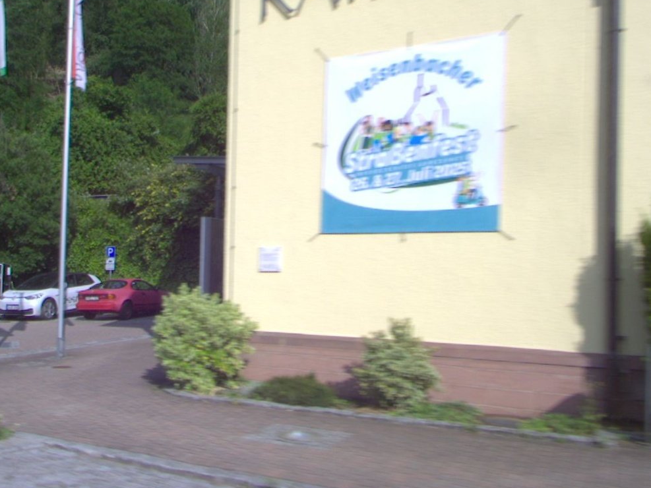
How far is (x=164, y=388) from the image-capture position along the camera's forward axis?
805 centimetres

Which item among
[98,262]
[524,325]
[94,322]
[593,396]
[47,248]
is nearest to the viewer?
[593,396]

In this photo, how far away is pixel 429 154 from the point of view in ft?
24.1

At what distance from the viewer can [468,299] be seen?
713 centimetres

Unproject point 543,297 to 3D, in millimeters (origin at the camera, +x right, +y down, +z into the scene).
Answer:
(2150, 527, 6822)

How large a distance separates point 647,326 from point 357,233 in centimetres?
298

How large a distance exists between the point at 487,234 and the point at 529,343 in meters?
1.15

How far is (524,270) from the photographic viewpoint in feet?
22.7

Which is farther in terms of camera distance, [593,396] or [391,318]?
[391,318]

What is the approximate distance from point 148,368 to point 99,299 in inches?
428

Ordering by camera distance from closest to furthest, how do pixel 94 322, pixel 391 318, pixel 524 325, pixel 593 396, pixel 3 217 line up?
pixel 593 396 → pixel 524 325 → pixel 391 318 → pixel 94 322 → pixel 3 217

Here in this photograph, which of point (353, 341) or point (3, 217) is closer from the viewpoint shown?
point (353, 341)

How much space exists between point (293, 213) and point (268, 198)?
1.31 feet

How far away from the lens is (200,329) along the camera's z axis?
750 centimetres

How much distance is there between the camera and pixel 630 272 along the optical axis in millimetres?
6550

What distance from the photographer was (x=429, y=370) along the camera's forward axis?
260 inches

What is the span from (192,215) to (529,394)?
17.9 meters

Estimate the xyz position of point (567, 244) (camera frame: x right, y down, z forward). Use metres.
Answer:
(2.35, 0.01, 6.78)

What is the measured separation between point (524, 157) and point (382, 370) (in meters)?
2.55

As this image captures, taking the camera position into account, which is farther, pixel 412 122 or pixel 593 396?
pixel 412 122

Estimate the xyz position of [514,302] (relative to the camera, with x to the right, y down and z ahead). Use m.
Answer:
(1.91, 0.58, 6.94)

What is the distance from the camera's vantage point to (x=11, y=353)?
11.7 m

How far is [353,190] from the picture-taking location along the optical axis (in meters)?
7.66
